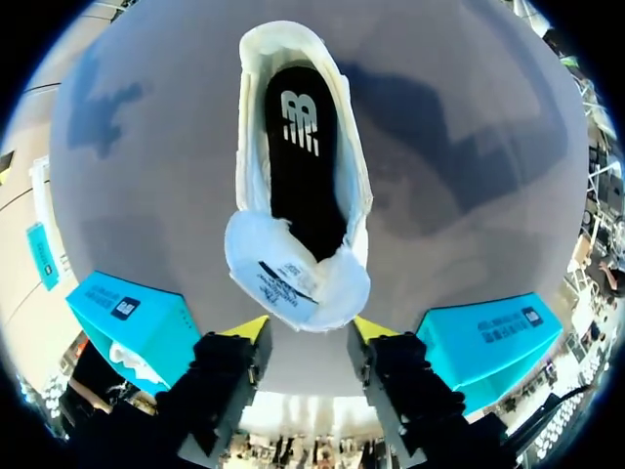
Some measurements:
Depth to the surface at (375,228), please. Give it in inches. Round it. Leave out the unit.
9
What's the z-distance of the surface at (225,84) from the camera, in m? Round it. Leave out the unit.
0.17
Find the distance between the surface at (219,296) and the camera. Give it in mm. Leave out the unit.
290
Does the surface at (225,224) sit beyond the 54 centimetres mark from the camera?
no
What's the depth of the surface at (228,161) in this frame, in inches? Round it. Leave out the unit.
8
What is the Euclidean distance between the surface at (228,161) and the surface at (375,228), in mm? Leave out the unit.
184
